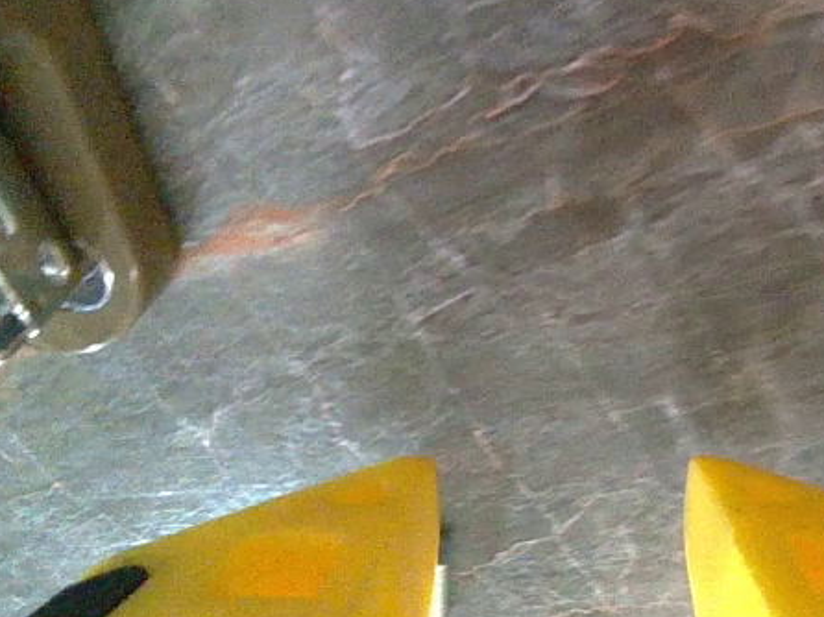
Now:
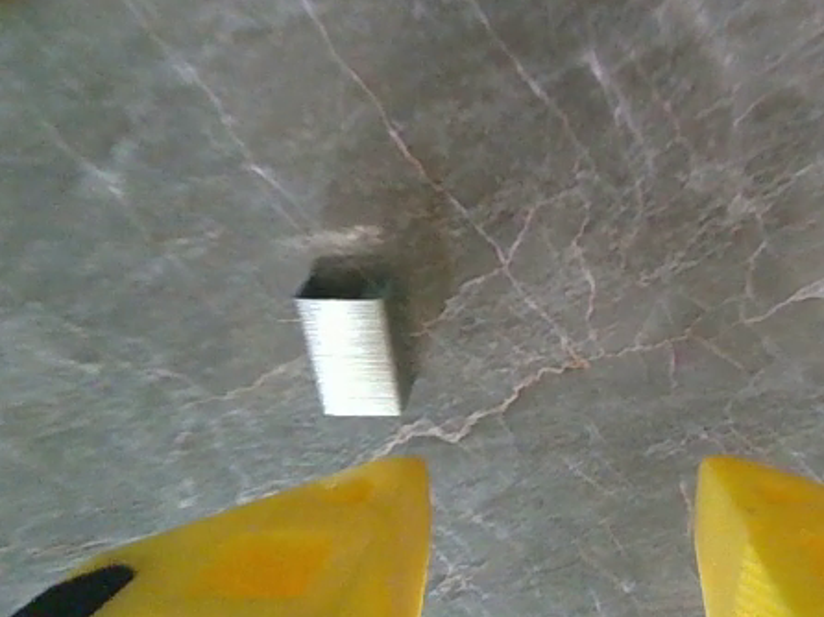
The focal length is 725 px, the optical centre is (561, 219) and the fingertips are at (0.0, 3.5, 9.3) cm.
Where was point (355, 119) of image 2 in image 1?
[445, 418]
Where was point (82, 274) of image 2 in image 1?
[155, 498]
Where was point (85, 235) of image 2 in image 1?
[165, 471]
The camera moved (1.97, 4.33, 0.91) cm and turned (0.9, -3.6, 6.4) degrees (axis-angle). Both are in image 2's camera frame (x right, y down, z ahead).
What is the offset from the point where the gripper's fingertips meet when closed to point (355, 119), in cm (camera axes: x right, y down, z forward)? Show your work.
Match in image 1: (445, 418)
Lens distortion: small
Corrected for the turn = (445, 418) rotated by (-0.9, 3.6, -6.4) degrees = (514, 438)
Shift in y = 438 - 119 = 319 px
Pixels from centre = 438 - 219 = 219 px
Depth = (focal length × move down - pixels from centre × move ahead) / shift = (725 × 4.33 - 219 × 0.91) / 319 = (3139.25 - 199.29) / 319 = 2939.96 / 319 = 9.2 cm
Right of the camera = (x - centre x) × depth / focal length = (355 - 561) × 9.2 / 725 = -2.6 cm
Down from the camera = (y - centre y) × depth / focal length = (119 - 219) × 9.2 / 725 = -1.3 cm
From the fingertips = (right, down, depth) - fingertips = (-2.6, -1.3, 9.2) - (0.0, 3.5, 9.3) = (-2.6, -4.8, -0.1) cm
Between the fingers? no
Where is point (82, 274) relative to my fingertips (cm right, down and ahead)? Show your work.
Match in image 1: (155, 498)
Lens distortion: small
Corrected for the turn = (155, 498) rotated by (-0.9, 3.6, -6.4) degrees = (243, 542)
Shift in y = 542 - 274 = 268 px
Pixels from centre = 542 - 219 = 323 px
Depth = (focal length × move down - pixels from centre × move ahead) / shift = (725 × 4.33 - 323 × 0.91) / 268 = (3139.25 - 293.93) / 268 = 2845.32 / 268 = 10.6 cm
Right of the camera = (x - centre x) × depth / focal length = (82 - 561) × 10.6 / 725 = -7.0 cm
Down from the camera = (y - centre y) × depth / focal length = (274 - 219) × 10.6 / 725 = 0.8 cm
From the fingertips = (right, down, depth) - fingertips = (-7.0, 0.8, 10.6) - (0.0, 3.5, 9.3) = (-7.0, -2.7, 1.3) cm
Between the fingers? no
